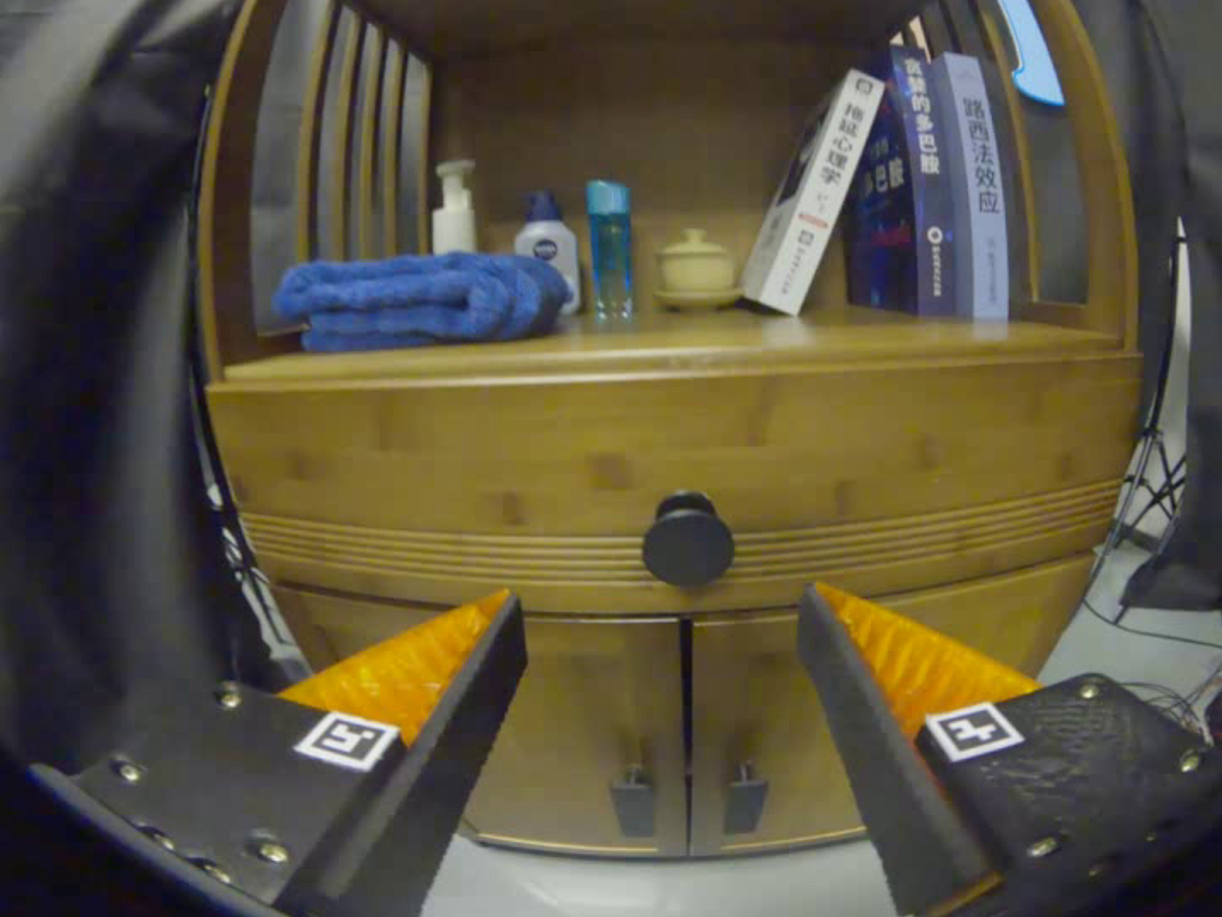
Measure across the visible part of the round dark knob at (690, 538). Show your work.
Real size: about 3.8 cm
Opposite edges: (645, 538), (732, 538)
Size in pixels = 732 - 645 = 87 px
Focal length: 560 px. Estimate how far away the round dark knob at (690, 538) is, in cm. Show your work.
Distance = focal length * real size / size in pixels = 560 * 3.8 / 87 = 24.5 cm
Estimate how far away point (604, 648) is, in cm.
27.7
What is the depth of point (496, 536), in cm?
26.3
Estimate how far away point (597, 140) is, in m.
0.56
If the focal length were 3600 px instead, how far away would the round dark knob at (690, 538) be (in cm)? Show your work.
Distance = focal length * real size / size in pixels = 3600 * 3.8 / 87 = 157.2 cm
